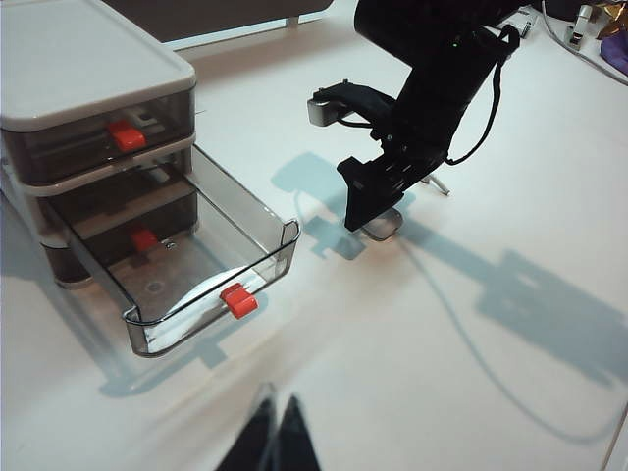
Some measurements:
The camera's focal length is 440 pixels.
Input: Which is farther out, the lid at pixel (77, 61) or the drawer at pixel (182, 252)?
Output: the drawer
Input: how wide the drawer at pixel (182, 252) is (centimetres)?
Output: 12.1 centimetres
